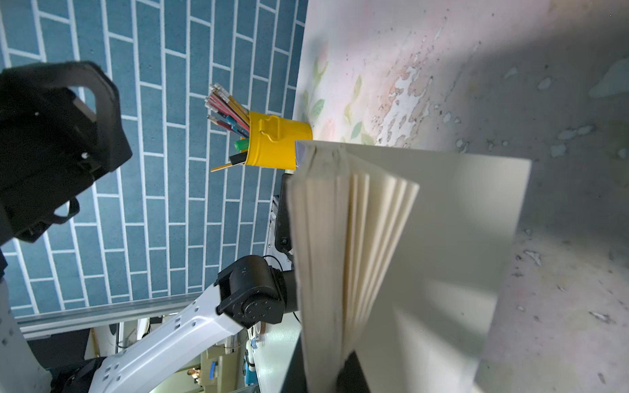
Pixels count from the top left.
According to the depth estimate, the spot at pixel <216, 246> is 62.6 cm from the camera.
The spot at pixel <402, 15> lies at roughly 25.4 cm from the camera.
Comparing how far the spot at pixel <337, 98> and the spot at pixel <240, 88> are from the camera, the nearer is the spot at pixel <337, 98>.
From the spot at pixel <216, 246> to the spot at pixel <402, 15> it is 60.3 cm.
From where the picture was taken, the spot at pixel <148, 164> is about 50.4 cm away.
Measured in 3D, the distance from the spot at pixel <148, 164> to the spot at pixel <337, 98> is 42.1 cm.
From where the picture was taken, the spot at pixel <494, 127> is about 16.7 cm away.
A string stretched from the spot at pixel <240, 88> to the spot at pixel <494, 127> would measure 50.3 cm.
